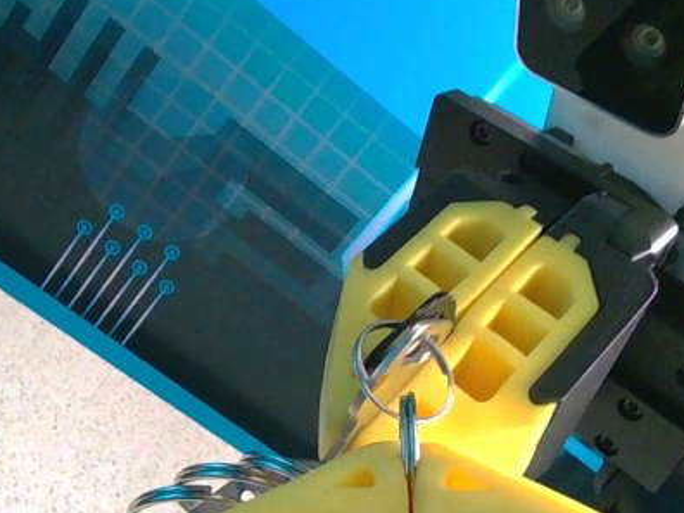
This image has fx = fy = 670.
Let me check the distance from pixel (x=595, y=265) to pixel (x=144, y=170).
(A) 1431 mm (B) 307 mm (C) 3090 mm (D) 663 mm
(D) 663 mm
Could you estimate how far pixel (x=595, y=144) is from the camera?
(A) 169 mm (B) 359 mm
(A) 169 mm
Which sits closer to the camera, pixel (x=144, y=335) or pixel (x=595, y=265), in this frame?
(A) pixel (x=144, y=335) (B) pixel (x=595, y=265)
(B) pixel (x=595, y=265)
pixel (x=144, y=318) or pixel (x=341, y=130) nearer to camera
(A) pixel (x=341, y=130) (B) pixel (x=144, y=318)
(A) pixel (x=341, y=130)
Can you see whether pixel (x=658, y=42) or pixel (x=144, y=170) is farther from the camera?
(A) pixel (x=144, y=170) (B) pixel (x=658, y=42)
(A) pixel (x=144, y=170)
In the actual world, pixel (x=341, y=130) is how far from pixel (x=595, y=144)?
(A) 327 mm (B) 119 mm (C) 541 mm (D) 197 mm
(C) 541 mm
